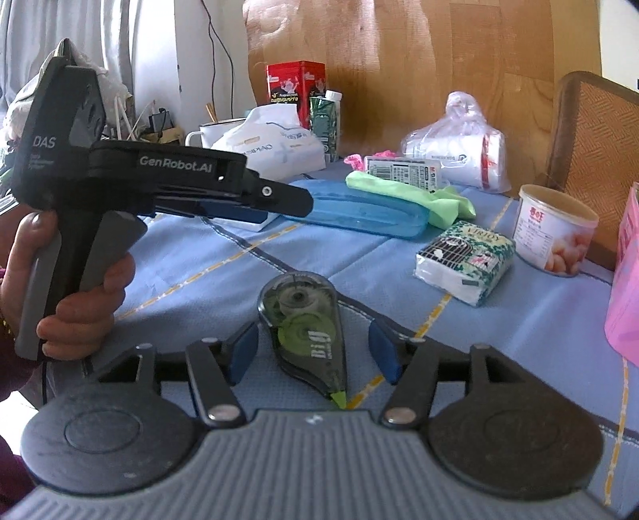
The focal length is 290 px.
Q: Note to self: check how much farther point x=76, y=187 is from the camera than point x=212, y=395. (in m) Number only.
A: 0.040
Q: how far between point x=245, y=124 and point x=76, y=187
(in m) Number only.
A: 0.304
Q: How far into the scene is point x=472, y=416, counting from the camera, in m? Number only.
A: 0.051
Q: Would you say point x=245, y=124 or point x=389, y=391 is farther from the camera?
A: point x=245, y=124
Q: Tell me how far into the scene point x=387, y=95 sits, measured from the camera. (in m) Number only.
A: 0.479
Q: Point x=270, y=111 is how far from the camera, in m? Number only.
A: 0.382
